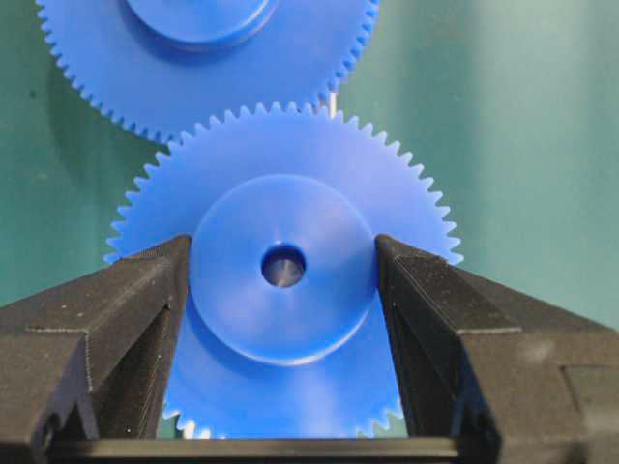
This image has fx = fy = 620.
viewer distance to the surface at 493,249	24.3 centimetres.
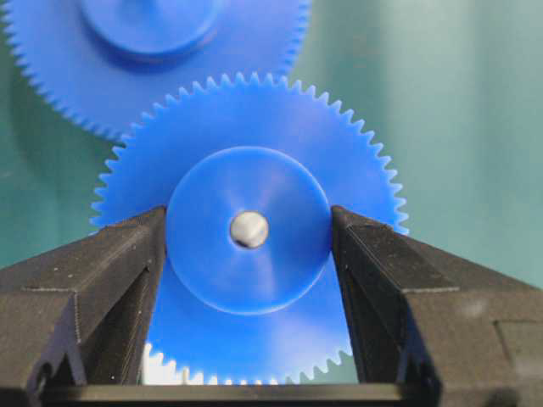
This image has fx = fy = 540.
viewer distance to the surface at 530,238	24.4 centimetres.
